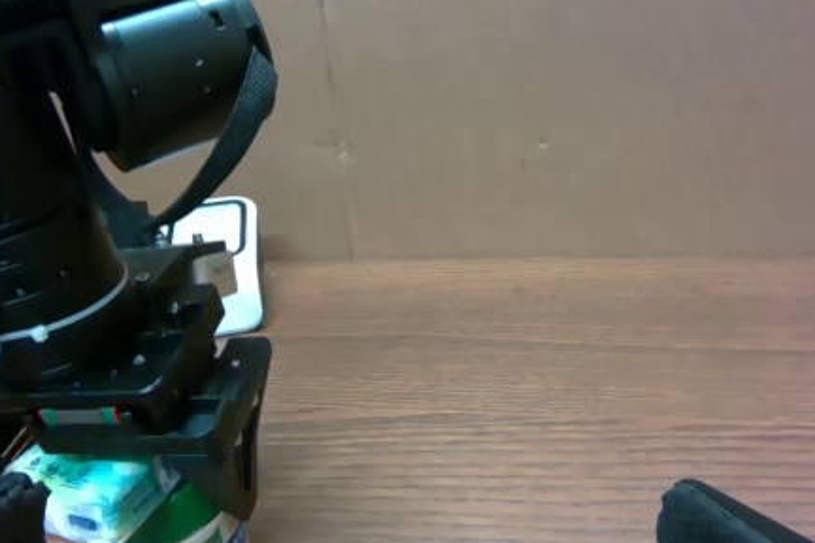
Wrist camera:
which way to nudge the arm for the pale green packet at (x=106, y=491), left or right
left

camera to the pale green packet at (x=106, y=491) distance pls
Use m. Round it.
0.22 m

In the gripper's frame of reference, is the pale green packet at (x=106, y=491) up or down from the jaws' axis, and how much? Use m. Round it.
0.09 m down

